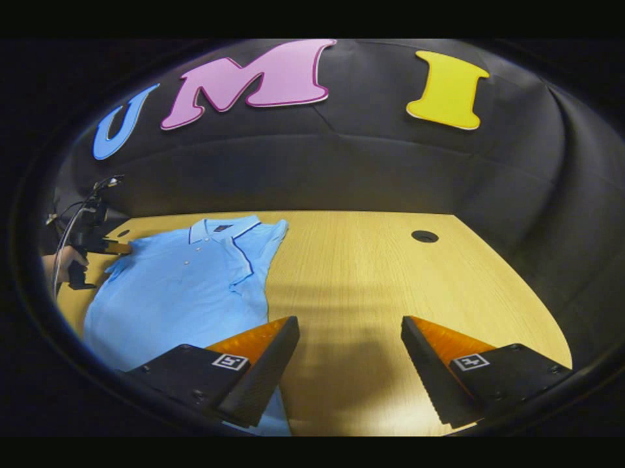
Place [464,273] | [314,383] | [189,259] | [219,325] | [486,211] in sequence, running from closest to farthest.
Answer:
[314,383], [219,325], [464,273], [189,259], [486,211]

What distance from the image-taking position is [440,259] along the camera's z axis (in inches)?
11.06

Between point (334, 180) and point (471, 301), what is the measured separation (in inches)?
15.29

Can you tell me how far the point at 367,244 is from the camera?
1.116ft

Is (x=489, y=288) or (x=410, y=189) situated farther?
(x=410, y=189)

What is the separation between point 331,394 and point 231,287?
0.663 feet

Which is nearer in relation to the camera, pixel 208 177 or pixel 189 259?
pixel 189 259

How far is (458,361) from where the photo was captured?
50 mm

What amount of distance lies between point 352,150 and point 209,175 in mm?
362

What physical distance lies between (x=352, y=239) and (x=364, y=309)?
17.7cm

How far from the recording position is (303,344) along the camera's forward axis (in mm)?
171

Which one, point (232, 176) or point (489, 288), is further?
point (232, 176)

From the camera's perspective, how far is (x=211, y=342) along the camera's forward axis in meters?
0.165

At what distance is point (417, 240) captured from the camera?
1.121 ft

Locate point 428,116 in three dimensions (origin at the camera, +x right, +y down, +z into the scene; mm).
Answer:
(213, -285, 270)

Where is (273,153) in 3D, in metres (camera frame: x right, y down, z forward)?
(-0.094, -0.201, 0.390)

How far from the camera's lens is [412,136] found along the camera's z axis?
320 millimetres

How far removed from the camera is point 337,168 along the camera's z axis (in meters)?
0.414

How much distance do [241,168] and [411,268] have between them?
434mm

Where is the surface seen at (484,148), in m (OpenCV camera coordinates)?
(0.387, -0.256, 0.278)

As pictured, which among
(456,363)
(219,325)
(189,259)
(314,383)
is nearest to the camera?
(456,363)

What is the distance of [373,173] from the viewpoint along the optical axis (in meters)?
0.412

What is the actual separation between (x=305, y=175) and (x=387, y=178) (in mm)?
187
